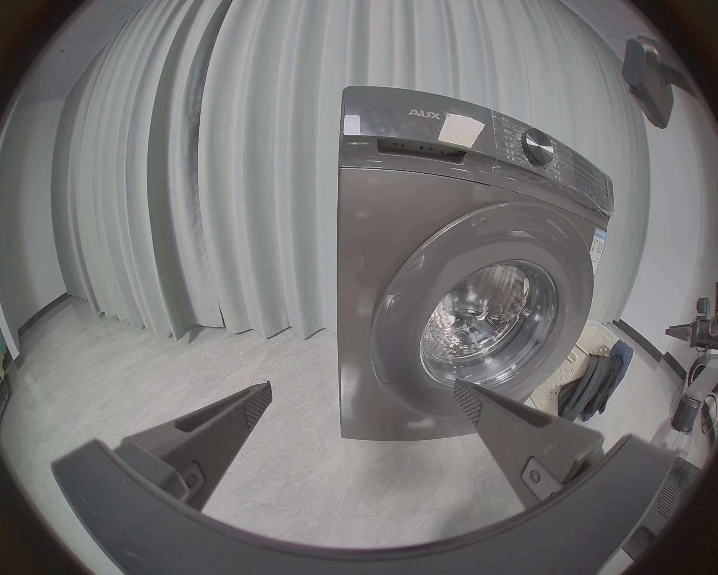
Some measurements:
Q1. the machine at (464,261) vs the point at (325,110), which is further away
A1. The point at (325,110)

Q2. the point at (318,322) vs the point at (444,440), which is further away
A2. The point at (318,322)

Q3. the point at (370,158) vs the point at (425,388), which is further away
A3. The point at (425,388)

